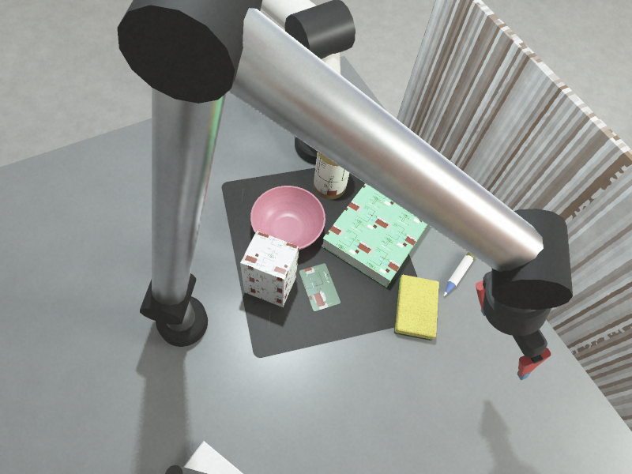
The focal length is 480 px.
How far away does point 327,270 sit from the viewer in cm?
91.5

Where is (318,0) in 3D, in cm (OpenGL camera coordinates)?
(1.5, 129.4, -260.6)

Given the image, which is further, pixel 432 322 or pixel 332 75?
pixel 432 322

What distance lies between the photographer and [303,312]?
872 millimetres

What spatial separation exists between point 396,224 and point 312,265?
184 millimetres

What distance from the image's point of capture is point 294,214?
3.158 ft

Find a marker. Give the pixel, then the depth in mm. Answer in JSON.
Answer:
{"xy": [459, 272], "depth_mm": 917}

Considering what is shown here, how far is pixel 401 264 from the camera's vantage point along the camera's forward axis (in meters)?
0.92

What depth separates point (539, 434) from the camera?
80.4 cm

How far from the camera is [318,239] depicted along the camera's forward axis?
3.102 ft

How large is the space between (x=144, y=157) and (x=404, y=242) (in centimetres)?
57.0

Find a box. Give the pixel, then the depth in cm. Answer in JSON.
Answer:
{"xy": [269, 268], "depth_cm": 76.6}

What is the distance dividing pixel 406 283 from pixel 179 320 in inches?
16.34

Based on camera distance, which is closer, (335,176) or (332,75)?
(332,75)

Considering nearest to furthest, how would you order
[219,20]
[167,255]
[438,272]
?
1. [219,20]
2. [167,255]
3. [438,272]

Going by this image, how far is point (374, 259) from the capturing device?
897mm

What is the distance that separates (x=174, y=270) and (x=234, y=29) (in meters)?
0.37

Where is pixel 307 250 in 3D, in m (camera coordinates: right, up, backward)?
(-0.016, -0.027, -0.932)

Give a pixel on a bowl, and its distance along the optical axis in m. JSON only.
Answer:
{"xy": [289, 215], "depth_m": 0.962}

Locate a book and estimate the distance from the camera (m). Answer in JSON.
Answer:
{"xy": [374, 235], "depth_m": 0.922}

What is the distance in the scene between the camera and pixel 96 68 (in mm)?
2247
